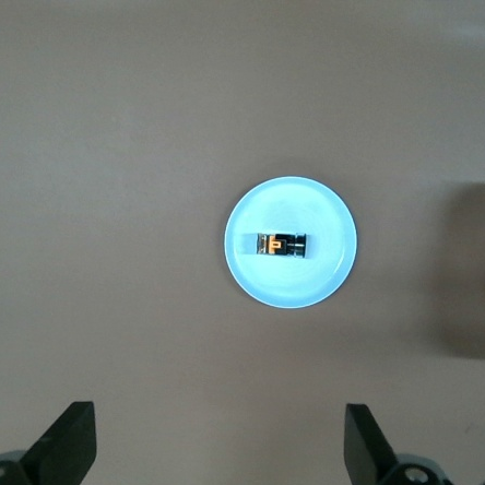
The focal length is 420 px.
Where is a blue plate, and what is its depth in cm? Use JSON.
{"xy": [285, 204], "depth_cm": 60.2}
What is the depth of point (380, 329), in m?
0.627
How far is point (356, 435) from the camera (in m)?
0.134
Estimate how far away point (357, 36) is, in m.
0.583
